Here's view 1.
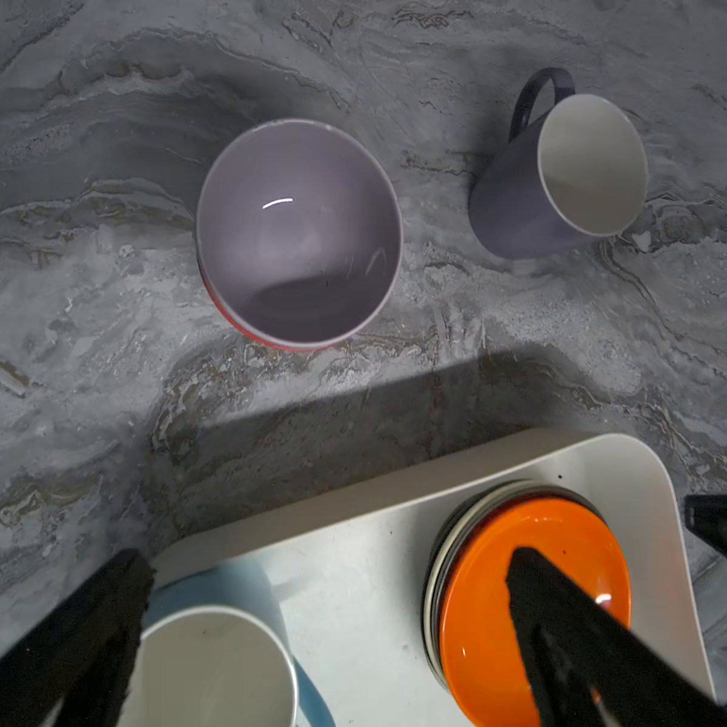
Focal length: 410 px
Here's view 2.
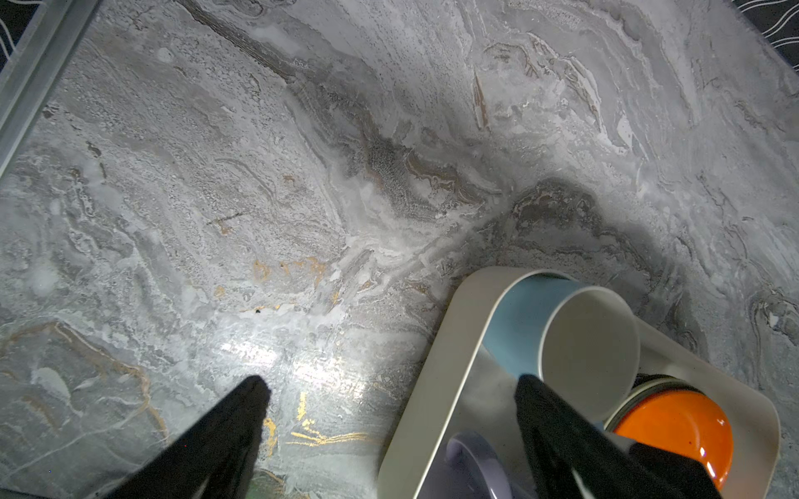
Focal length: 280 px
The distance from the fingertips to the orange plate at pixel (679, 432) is 39 centimetres.
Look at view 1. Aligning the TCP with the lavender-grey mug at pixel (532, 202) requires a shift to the right.
